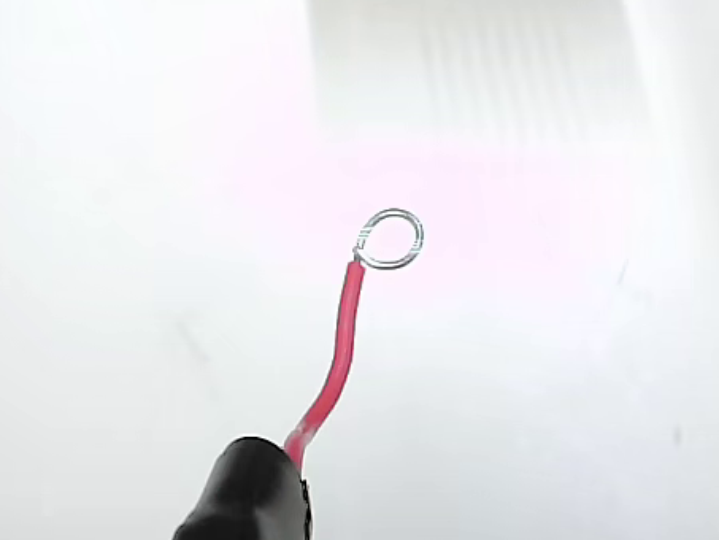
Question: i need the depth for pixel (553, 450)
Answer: approximately 0.252 metres

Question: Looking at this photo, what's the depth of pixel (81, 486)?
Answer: approximately 0.253 metres

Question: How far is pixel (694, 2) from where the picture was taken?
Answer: approximately 0.301 metres

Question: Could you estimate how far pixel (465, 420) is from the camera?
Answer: approximately 0.256 metres

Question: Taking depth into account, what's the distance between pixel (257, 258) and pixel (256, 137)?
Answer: approximately 0.035 metres

